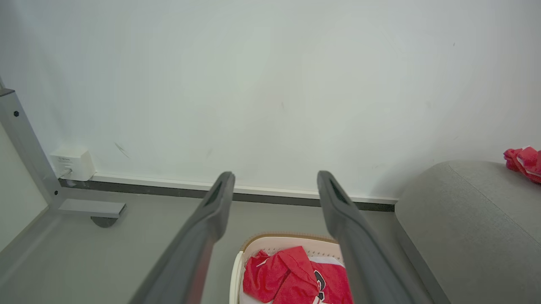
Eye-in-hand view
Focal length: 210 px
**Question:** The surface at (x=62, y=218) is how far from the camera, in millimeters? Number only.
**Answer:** 590

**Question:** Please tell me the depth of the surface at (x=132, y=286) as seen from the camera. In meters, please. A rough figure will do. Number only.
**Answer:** 0.47

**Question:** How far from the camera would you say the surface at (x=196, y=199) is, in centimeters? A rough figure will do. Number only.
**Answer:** 75

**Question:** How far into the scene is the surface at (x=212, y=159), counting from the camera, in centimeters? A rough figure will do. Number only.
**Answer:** 67

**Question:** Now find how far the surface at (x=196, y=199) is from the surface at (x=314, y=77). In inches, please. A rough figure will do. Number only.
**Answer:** 22

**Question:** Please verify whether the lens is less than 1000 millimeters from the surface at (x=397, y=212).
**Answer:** yes

